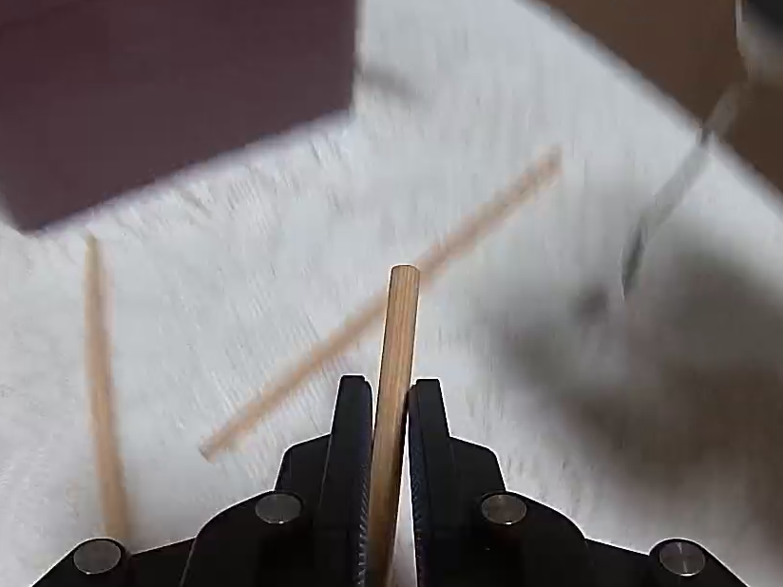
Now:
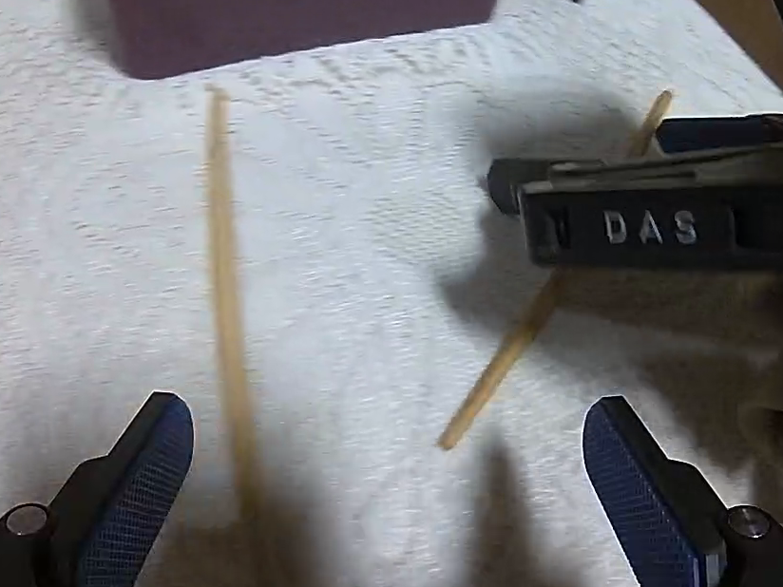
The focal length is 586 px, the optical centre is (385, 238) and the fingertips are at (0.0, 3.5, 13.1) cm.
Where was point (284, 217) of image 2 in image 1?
[153, 355]
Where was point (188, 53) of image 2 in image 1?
[69, 198]
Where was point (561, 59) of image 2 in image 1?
[423, 141]
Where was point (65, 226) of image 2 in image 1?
out of view
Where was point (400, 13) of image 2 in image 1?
[252, 129]
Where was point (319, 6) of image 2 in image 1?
[178, 133]
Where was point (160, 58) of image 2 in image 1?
[44, 208]
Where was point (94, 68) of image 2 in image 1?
out of view
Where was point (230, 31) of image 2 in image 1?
[101, 172]
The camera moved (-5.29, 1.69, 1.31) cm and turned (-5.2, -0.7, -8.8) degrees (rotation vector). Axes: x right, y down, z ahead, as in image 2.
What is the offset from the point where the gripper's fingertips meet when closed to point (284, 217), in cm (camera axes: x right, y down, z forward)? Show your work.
Match in image 1: (153, 355)
Lens distortion: too large to triangulate
Depth by eye ≈ 18.5 cm
Right of the camera = (x - centre x) · depth / focal length = (284 - 385) · 18.5 / 586 = -3.2 cm
Down from the camera = (y - centre y) · depth / focal length = (217 - 238) · 18.5 / 586 = -0.7 cm
Offset = (right, down, depth) - fingertips = (-3.2, -0.7, 18.5) - (0.0, 3.5, 13.1) = (-3.2, -4.2, 5.4) cm
Between the fingers? no
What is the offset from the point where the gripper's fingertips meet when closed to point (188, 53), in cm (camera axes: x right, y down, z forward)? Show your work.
Match in image 1: (69, 198)
Lens distortion: too large to triangulate
Depth by eye ≈ 21.0 cm
Right of the camera ≈ -7.6 cm
Down from the camera ≈ -7.2 cm
Offset = (right, down, depth) - fingertips = (-7.6, -7.2, 21.0) - (0.0, 3.5, 13.1) = (-7.6, -10.7, 7.9) cm
Between the fingers? no
